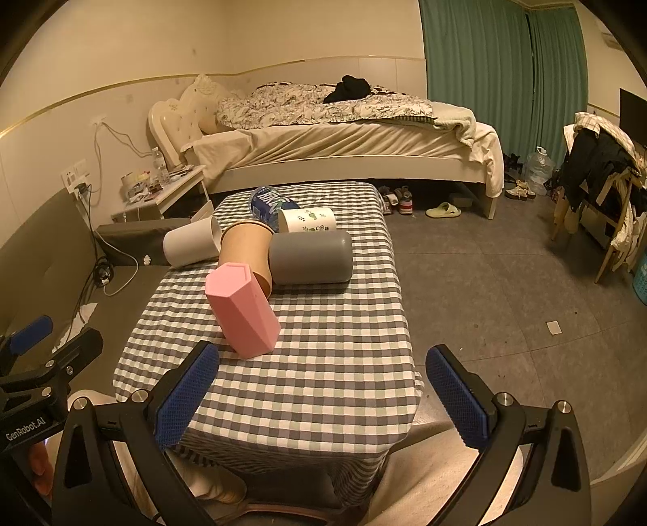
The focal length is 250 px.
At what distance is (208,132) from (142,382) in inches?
70.41

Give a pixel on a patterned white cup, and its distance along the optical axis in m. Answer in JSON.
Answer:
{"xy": [309, 220], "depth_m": 0.373}

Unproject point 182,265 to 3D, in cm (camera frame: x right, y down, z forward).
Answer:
(-25.1, -1.2, 39.5)

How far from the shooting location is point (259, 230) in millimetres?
327

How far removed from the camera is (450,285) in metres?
0.992

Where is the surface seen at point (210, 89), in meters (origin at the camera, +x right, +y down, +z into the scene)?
(-0.966, -1.568, 1.551)

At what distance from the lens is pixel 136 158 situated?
105.2 centimetres

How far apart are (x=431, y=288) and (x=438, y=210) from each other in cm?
68.6

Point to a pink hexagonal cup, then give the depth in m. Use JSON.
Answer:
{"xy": [242, 309], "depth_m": 0.223}

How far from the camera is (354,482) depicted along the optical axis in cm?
22.2

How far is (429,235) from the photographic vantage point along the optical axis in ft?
4.200

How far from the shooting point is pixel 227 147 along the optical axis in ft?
4.137

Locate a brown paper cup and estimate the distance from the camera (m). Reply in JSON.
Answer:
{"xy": [246, 255], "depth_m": 0.293}

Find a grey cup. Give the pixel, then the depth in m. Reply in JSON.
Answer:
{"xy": [311, 257], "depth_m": 0.304}

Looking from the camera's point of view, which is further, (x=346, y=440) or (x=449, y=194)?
(x=449, y=194)

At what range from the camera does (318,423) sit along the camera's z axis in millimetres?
202

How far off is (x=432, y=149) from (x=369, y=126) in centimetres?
37.1

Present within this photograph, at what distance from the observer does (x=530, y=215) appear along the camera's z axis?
139.9 cm

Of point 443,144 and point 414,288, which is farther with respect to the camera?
point 443,144

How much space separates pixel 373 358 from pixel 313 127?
1270 mm

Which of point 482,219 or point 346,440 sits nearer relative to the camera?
point 346,440
